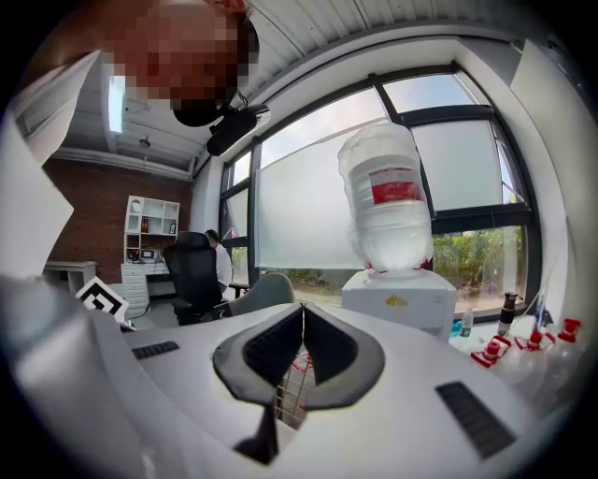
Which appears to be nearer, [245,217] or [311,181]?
[311,181]

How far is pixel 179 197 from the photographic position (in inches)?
96.55

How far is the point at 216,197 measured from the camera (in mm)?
2185

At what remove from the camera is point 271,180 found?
1.614m

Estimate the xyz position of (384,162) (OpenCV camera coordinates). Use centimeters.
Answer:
(22.9, -20.8, 33.9)

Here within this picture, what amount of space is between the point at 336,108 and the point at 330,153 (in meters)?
0.572

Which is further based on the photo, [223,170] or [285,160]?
[223,170]

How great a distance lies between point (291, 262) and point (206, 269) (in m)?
0.857

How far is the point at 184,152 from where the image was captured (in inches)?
82.19

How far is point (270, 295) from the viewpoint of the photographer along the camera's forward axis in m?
0.852

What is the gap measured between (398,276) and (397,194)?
0.753ft

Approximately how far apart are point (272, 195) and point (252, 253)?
72.9 centimetres

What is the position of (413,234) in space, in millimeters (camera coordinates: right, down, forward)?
(290, -4, 316)

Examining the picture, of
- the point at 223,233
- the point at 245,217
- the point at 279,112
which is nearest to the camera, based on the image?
the point at 279,112

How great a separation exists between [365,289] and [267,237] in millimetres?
1418

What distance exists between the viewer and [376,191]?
1.168ft

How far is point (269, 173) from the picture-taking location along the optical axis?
1.639 m

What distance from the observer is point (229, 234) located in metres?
2.187

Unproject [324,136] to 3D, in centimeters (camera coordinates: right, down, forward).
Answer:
(21.0, -98.7, 121.5)

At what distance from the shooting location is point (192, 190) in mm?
2650

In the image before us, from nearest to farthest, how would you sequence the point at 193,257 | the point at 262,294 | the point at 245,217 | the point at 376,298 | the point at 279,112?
the point at 376,298
the point at 262,294
the point at 193,257
the point at 279,112
the point at 245,217

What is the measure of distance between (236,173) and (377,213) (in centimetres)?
247.0

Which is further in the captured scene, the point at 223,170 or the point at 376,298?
the point at 223,170
